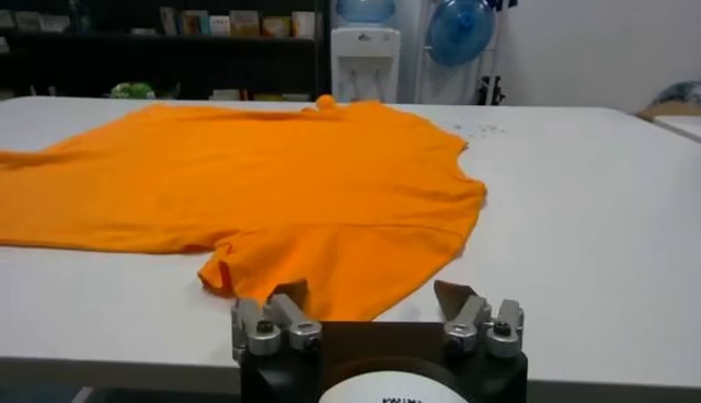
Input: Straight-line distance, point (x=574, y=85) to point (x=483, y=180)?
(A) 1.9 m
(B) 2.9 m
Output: A
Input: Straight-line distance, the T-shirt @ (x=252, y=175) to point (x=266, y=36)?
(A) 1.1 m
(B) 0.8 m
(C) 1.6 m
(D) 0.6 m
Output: C
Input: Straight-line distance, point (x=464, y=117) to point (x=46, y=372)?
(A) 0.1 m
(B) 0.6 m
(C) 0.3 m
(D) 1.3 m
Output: B
